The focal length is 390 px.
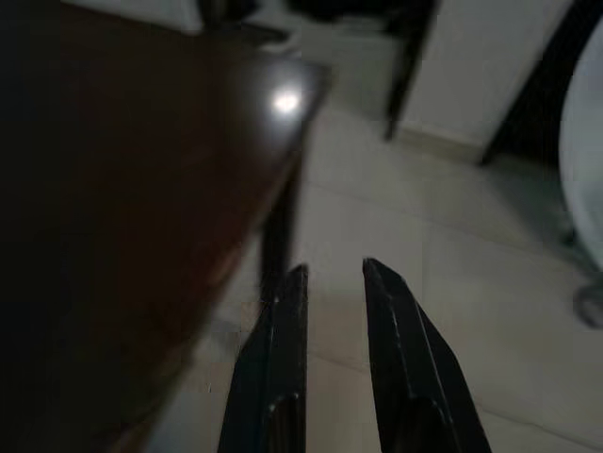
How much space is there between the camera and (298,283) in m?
0.092

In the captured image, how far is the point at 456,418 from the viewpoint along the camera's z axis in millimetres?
61

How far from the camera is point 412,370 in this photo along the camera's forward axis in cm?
6.9

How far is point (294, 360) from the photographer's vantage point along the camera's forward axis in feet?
0.235

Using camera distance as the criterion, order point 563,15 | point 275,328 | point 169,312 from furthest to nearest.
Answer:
point 563,15
point 169,312
point 275,328

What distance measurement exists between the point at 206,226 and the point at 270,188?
0.181ft

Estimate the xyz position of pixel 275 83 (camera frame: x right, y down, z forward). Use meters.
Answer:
(-0.023, -0.119, 0.323)

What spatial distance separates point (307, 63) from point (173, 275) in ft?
0.792

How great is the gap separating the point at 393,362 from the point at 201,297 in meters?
0.139

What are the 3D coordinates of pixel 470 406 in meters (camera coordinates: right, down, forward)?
(0.029, 0.031, 0.064)

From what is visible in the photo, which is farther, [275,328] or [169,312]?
[169,312]

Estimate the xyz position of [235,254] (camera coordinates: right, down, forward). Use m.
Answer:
(-0.039, 0.018, 0.220)

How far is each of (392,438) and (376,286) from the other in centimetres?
3.4

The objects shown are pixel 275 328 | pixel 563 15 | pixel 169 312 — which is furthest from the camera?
pixel 563 15

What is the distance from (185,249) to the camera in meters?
0.210

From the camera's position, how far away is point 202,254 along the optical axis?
20.9 centimetres

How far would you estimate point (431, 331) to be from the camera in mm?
77

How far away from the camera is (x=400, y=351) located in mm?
72

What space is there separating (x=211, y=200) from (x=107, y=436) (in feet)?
0.432

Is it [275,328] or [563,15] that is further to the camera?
[563,15]

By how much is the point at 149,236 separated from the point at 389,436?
0.177 m

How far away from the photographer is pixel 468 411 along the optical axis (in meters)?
0.063
